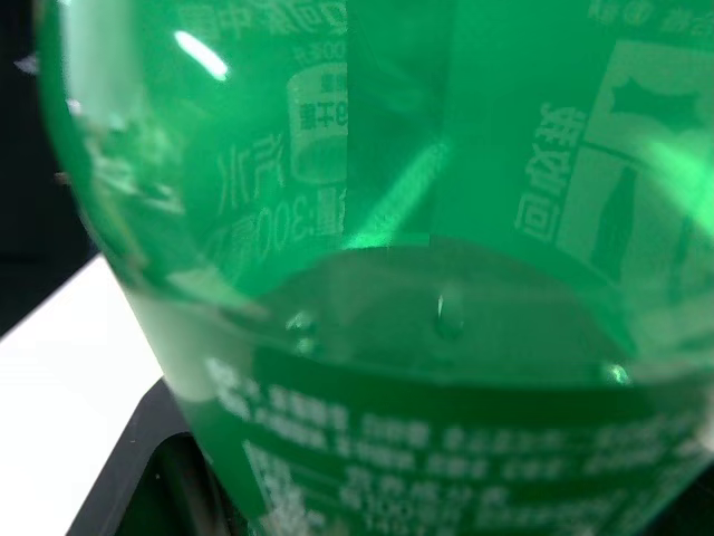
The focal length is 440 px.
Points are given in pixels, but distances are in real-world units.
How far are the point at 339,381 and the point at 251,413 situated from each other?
0.016m

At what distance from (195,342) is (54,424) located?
154 millimetres

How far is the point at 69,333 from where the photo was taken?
0.245 meters

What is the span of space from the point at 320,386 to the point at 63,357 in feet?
0.728

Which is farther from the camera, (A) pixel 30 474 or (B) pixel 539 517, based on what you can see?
(A) pixel 30 474

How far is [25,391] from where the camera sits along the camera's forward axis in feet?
0.706

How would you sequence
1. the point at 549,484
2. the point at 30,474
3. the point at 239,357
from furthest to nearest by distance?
the point at 30,474 > the point at 239,357 > the point at 549,484

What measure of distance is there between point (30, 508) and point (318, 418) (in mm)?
172

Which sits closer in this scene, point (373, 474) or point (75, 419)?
point (373, 474)

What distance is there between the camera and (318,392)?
0.232ft

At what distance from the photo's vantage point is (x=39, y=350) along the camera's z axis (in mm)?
236

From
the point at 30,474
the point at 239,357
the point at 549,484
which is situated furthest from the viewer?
the point at 30,474

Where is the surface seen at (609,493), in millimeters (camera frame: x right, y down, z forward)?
(36, 32, 62)

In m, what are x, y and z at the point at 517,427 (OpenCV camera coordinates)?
(0.022, 0.022, 0.061)

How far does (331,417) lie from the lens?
68 mm

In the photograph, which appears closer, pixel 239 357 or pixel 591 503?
pixel 591 503

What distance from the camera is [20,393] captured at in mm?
215

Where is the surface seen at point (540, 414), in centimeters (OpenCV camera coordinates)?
(2.6, 2.0, 6.2)

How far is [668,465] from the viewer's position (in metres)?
0.070

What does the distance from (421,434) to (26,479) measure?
197 millimetres

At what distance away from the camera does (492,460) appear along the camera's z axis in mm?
61

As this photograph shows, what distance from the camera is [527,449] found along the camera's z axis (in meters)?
0.060
